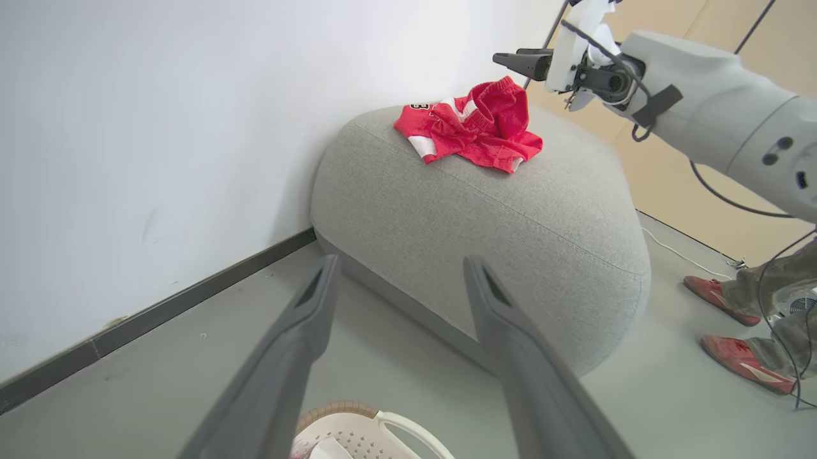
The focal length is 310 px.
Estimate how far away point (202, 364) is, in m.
0.46
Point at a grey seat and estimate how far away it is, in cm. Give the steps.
Pixel: (510, 211)
Opposite edges: (349, 122), (637, 319)
Size in pixels = √((637 - 349)² + (319 - 122)²) = 349 px
True size ≈ 52.8 cm
Depth = focal length · true size / size in pixels = 310 · 52.8 / 349 = 46.9 cm
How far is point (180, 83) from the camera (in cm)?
33.8
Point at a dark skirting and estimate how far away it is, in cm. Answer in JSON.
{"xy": [191, 292], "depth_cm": 51.7}
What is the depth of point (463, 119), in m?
0.47
